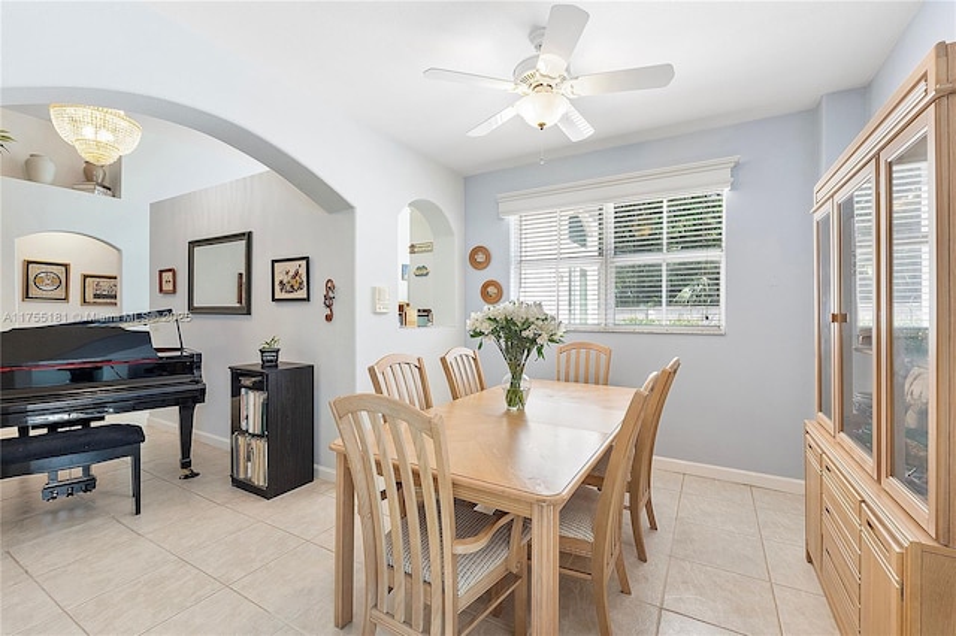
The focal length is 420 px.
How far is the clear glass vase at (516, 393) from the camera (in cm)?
228.8
